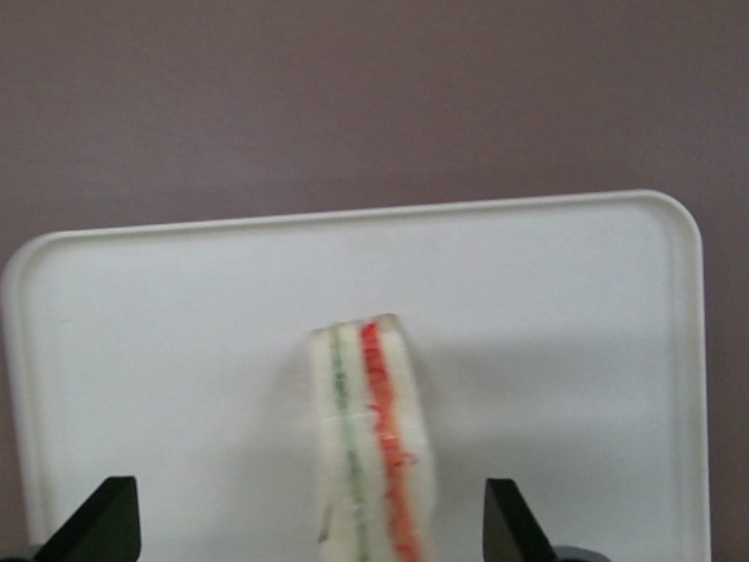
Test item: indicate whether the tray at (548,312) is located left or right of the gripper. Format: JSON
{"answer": "right"}
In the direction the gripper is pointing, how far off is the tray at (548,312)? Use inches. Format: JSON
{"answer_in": 6.8}
